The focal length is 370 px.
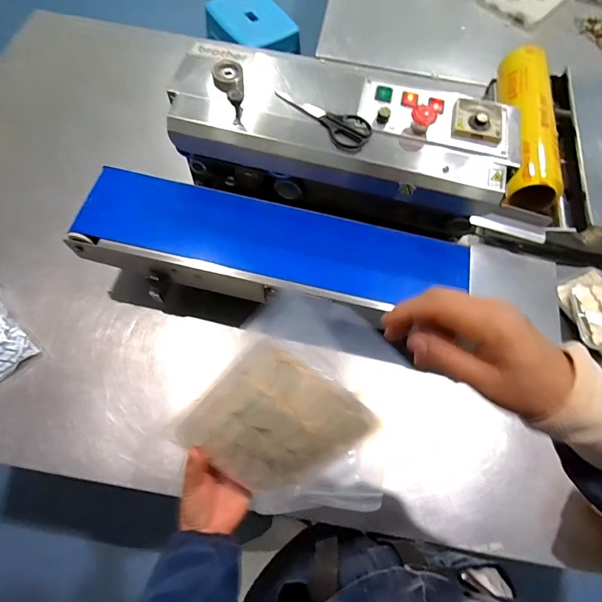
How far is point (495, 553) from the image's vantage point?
567mm

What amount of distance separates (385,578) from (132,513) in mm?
1055

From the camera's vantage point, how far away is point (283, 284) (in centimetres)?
57.5

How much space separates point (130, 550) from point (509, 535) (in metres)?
1.04

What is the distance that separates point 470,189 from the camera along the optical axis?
1.746ft

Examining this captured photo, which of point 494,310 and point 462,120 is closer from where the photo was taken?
point 494,310

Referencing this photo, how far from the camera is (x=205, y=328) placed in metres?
0.69

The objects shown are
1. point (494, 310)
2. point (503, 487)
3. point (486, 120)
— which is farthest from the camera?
point (503, 487)

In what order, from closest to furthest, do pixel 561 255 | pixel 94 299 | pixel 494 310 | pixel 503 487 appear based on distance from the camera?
pixel 494 310 < pixel 503 487 < pixel 94 299 < pixel 561 255

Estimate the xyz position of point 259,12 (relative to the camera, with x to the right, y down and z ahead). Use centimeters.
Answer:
(-15.3, -106.1, 137.0)

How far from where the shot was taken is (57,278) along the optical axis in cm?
70.2

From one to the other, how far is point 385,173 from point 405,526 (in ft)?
1.77

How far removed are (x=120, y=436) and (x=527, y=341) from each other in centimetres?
61.2

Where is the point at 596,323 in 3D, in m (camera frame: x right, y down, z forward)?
(0.525, 0.040, 0.663)

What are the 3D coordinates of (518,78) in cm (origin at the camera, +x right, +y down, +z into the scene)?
(46.6, -47.7, 79.6)

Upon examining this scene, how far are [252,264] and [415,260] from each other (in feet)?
0.88

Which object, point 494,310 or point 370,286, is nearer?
point 494,310

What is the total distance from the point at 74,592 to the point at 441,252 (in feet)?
4.32

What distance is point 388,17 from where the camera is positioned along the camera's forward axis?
1.06 meters

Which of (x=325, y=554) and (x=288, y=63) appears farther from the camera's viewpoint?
(x=288, y=63)

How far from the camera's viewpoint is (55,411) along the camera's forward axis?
23.72 inches

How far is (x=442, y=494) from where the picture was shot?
596 mm

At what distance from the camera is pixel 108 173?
621 millimetres
